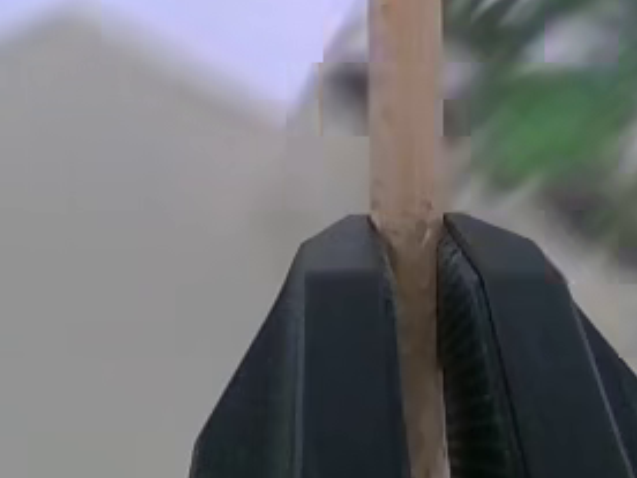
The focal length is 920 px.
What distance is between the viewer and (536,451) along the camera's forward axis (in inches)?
2.49

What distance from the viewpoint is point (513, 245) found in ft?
0.281

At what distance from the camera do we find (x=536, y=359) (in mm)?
70

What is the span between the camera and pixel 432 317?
0.310ft

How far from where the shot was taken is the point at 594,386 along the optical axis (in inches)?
2.68

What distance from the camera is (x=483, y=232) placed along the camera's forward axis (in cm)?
9.0

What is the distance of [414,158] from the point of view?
0.098 meters

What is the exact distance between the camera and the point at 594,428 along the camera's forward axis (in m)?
0.065
